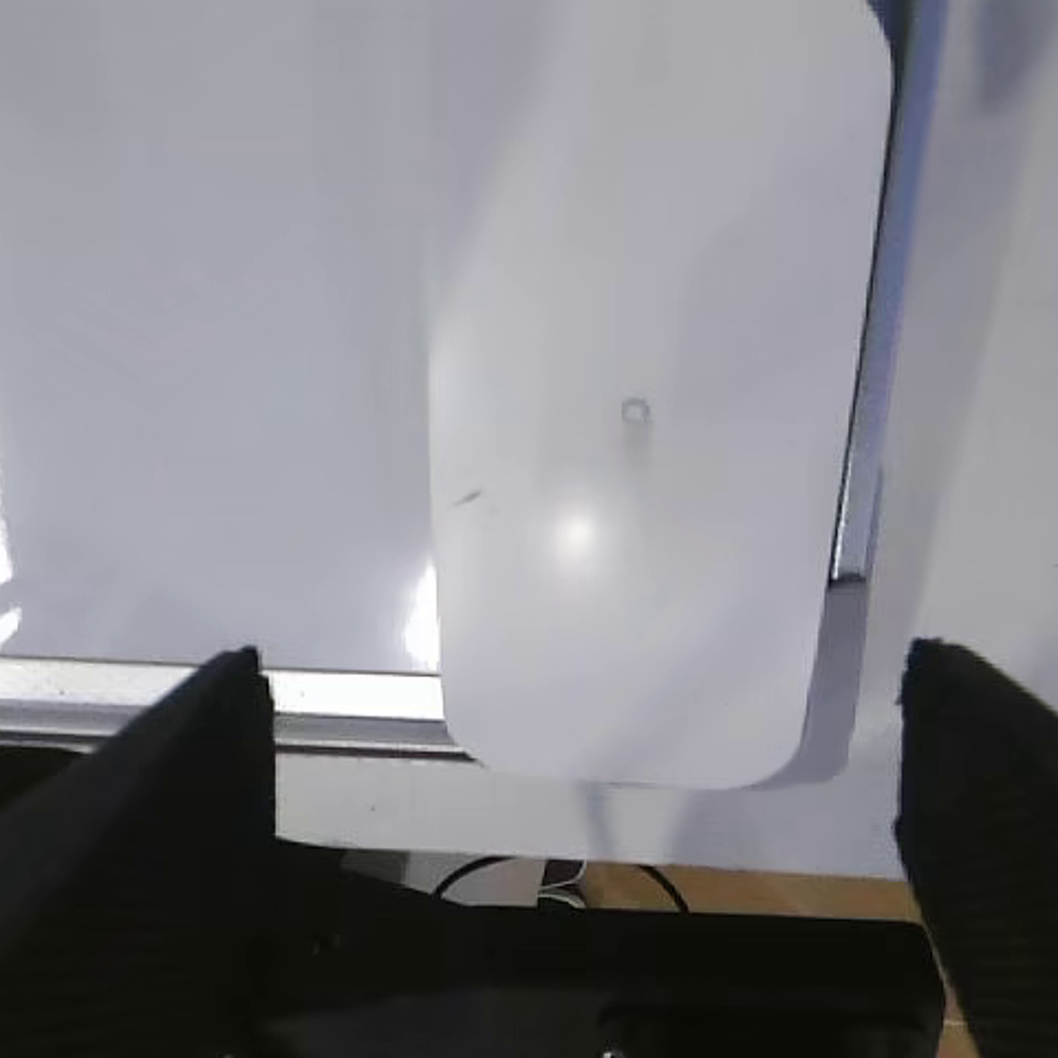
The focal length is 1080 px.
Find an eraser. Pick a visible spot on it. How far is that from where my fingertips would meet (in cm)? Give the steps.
Where the fingertips would meet: pixel (581, 715), depth ≈ 12.1 cm
Eraser: pixel (653, 397), depth ≈ 15.9 cm
Forward = object depth - fingertip depth = 15.9 - 12.1 = 3.8 cm
Right of the fingertips ≈ 1.0 cm
Down from the fingertips ≈ -3.9 cm
Distance = √(forward² + right² + down²) = √(3.8² + 1.0² + (-3.9)²) = 5.5 cm
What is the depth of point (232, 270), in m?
0.19
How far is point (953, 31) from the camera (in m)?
0.17
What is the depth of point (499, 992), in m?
0.27
